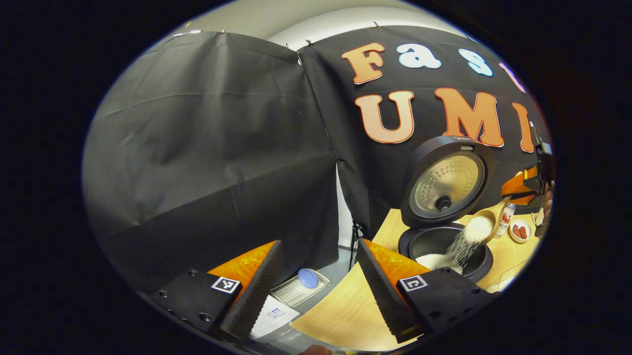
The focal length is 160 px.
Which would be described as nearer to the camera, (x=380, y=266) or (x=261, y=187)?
(x=380, y=266)

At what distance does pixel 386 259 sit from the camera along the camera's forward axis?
0.10m

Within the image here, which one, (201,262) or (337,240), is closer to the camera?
(201,262)

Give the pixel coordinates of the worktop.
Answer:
(345, 310)

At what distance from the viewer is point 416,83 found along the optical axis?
511 millimetres

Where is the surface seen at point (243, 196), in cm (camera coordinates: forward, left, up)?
(49.9, 24.9, -6.9)

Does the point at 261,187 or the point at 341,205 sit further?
the point at 341,205

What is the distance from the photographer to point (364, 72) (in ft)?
2.22

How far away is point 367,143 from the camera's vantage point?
887 mm

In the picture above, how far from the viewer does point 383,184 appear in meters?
0.91

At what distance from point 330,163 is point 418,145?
0.53 metres

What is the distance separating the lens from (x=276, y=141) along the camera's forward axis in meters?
0.65

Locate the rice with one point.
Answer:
(461, 244)

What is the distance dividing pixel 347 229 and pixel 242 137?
43.49 inches

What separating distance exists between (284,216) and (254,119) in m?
0.49

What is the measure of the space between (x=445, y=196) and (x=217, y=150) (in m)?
0.67

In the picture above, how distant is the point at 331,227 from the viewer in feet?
3.69

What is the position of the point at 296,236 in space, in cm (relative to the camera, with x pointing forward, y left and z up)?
(78.7, 10.8, -35.1)

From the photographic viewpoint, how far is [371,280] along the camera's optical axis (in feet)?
0.30
